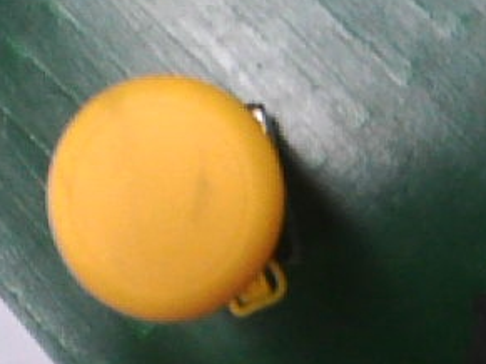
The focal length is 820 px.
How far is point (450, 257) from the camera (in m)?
0.19
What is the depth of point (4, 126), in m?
0.21
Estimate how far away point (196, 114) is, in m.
0.13
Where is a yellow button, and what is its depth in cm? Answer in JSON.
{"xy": [166, 174], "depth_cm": 12.8}
